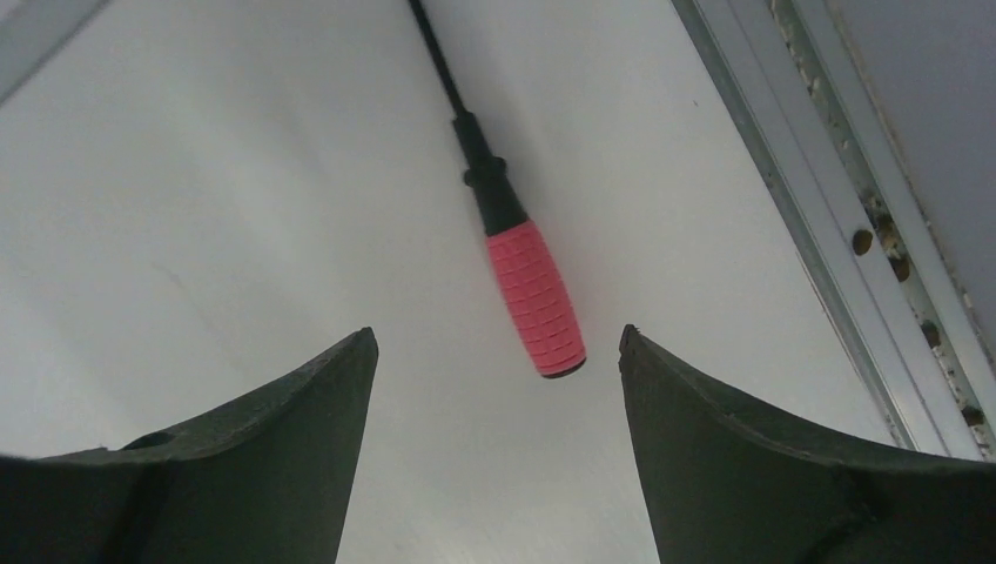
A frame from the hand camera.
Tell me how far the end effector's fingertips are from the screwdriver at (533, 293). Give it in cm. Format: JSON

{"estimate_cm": 3.3}

